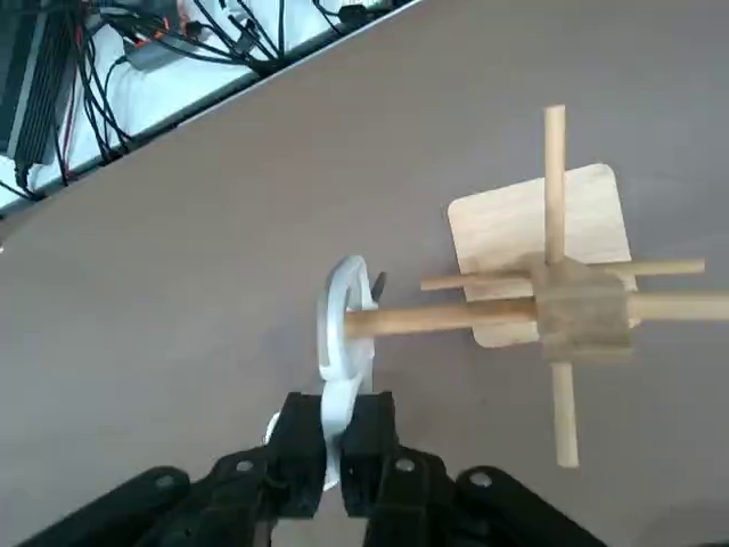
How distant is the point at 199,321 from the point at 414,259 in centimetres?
31.1

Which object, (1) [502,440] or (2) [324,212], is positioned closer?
(1) [502,440]

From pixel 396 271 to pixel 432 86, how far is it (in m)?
0.205

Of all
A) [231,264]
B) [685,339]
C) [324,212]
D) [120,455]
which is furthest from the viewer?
[120,455]

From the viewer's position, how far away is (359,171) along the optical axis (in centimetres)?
50.6

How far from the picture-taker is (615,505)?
0.447 meters

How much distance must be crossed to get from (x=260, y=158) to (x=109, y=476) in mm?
552

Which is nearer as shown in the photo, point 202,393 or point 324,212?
point 324,212

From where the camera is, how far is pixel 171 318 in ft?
2.024

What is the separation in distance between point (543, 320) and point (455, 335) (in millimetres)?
358

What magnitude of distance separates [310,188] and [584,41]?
32.1 cm

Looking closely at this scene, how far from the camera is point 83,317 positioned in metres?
0.672

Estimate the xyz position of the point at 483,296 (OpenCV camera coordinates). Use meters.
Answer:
(0.121, 0.019, 0.462)

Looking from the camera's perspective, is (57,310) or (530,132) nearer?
(530,132)

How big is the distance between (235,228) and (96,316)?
0.286 meters

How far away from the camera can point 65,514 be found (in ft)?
2.388

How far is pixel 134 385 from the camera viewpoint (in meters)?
0.651

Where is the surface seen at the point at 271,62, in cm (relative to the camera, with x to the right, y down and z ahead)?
(-11.9, -26.6, 54.0)

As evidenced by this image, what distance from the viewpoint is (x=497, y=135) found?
1.488 feet

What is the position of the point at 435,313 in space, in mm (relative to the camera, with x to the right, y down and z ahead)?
(26, 13, 167)

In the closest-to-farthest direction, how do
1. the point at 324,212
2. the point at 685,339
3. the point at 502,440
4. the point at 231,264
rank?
the point at 685,339
the point at 502,440
the point at 324,212
the point at 231,264

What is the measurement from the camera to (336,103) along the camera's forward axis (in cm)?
50.8

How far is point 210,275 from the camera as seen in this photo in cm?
58.8
